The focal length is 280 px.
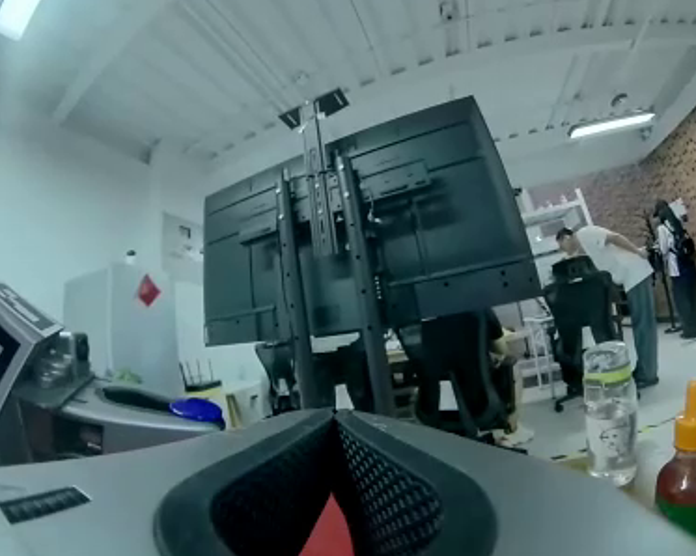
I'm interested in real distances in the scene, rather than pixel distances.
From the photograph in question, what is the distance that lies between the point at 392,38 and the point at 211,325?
2.332m

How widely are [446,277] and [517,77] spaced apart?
2.845 metres

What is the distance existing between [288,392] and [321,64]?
10.056 feet

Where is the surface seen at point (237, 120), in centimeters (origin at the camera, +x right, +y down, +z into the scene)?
(-103.4, -148.5, 232.5)

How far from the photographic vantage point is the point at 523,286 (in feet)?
2.296

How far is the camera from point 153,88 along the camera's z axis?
1702mm

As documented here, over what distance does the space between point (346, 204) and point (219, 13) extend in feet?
5.862

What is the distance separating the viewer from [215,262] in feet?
3.751

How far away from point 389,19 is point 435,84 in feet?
2.349

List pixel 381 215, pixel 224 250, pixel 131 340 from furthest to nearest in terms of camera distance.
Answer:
1. pixel 131 340
2. pixel 224 250
3. pixel 381 215

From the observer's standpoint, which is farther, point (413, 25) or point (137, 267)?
point (413, 25)

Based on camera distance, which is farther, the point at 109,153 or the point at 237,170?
the point at 237,170

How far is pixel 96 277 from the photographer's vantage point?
132.2 cm

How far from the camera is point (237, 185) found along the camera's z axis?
1172 mm

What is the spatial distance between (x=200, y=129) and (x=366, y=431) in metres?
3.016

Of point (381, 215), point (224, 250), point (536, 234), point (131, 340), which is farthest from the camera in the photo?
point (536, 234)

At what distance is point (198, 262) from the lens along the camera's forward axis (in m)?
2.447

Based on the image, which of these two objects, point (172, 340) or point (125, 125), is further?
point (125, 125)

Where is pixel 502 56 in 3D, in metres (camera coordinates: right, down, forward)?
(1.324, -1.848, 1.828)

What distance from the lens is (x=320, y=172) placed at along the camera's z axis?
2.892 ft

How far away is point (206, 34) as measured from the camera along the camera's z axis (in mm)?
1422

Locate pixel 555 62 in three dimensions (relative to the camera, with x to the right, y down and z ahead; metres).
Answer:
(2.061, -2.091, 1.986)

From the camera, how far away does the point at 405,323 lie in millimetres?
813
